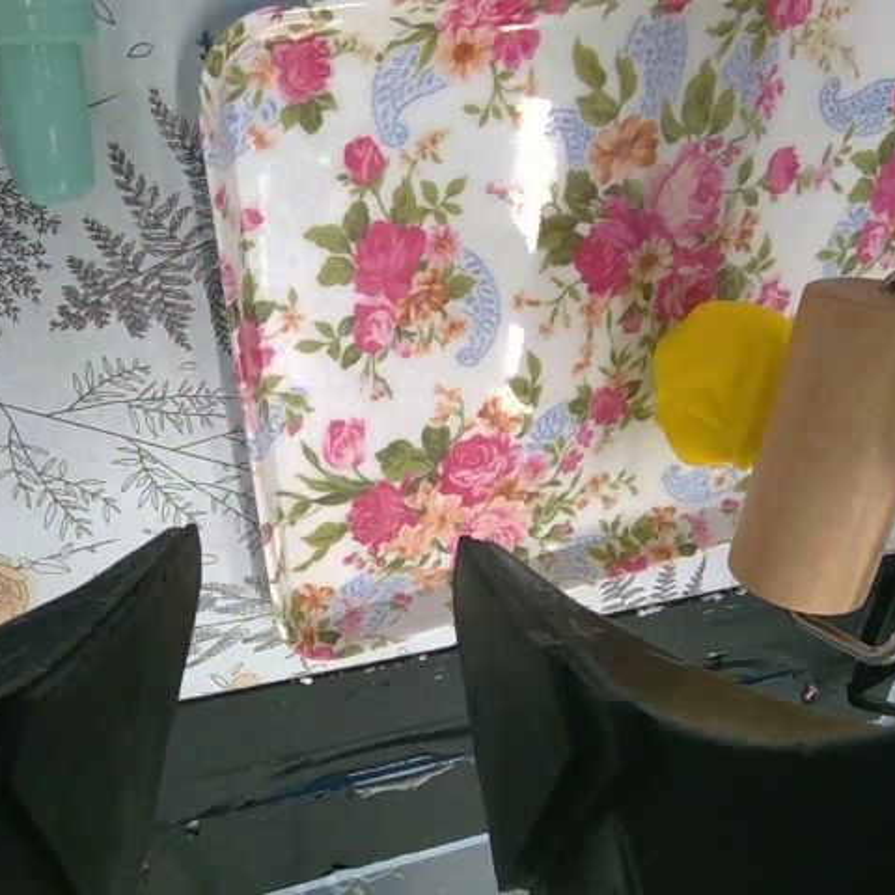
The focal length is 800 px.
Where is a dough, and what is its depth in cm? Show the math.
Pixel: (718, 383)
Opposite edges: (691, 465), (734, 301)
Size in the image = sqrt((734 - 691)^2 + (465 - 301)^2) = 170 px
True size: about 6.0 cm
Depth = focal length * true size / size in the image = 800 * 6.0 / 170 = 28.2 cm
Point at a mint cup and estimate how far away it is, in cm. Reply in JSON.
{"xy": [28, 94], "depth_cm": 18.1}
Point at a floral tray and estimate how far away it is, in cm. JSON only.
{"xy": [435, 224], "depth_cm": 24.9}
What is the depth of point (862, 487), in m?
0.220
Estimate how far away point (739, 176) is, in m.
0.273
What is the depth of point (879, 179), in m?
0.293
